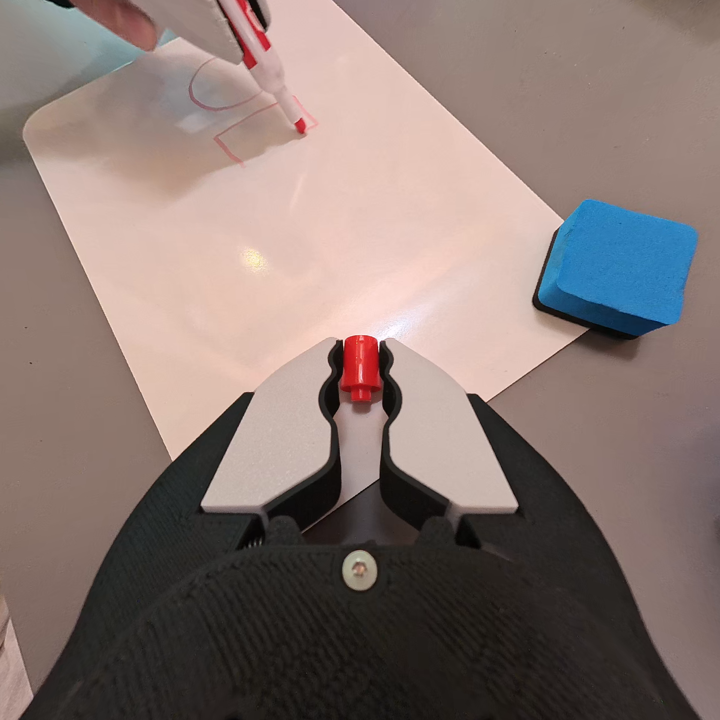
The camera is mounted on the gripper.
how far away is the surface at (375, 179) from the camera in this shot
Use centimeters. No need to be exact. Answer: 18
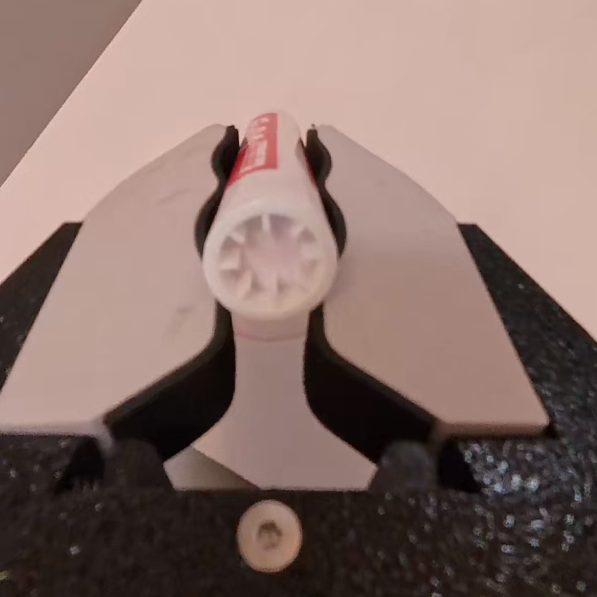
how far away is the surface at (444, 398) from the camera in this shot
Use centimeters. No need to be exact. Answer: 7
